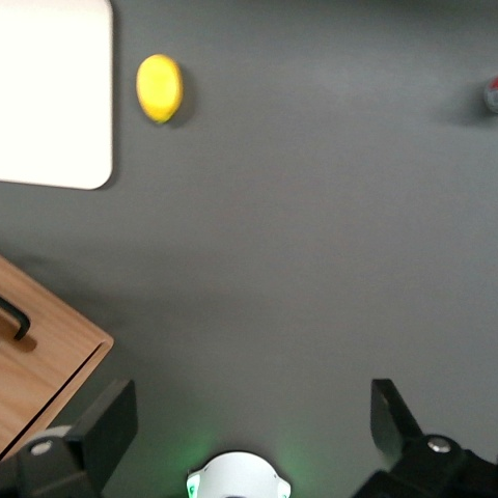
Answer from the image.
<question>If this picture were rotated 90 degrees counterclockwise, which of the handle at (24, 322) or the yellow lemon would be further left?</question>
<answer>the yellow lemon</answer>
<question>Suppose the handle is dragged straight away from the yellow lemon. Which way does it move in the camera's view, left or right?</question>
<answer>left</answer>
<question>Which side should I shove the handle from, right or left, so it slides out of the frame across the closer side edge?</question>
<answer>right</answer>
<question>After applying np.flipud to the image, which would appear higher, the yellow lemon or the handle?</question>
<answer>the handle</answer>
